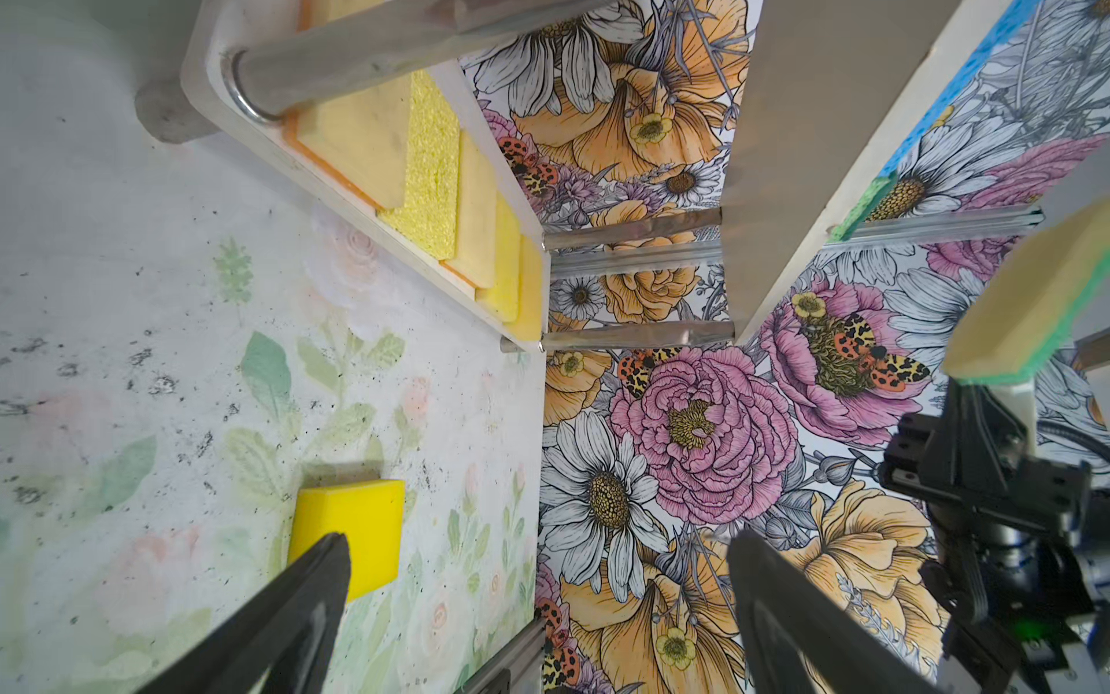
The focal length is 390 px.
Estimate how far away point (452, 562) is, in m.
0.447
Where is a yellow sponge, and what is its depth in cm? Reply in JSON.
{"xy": [499, 297], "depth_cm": 40.1}
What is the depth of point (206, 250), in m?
0.215
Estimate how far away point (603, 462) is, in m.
0.838
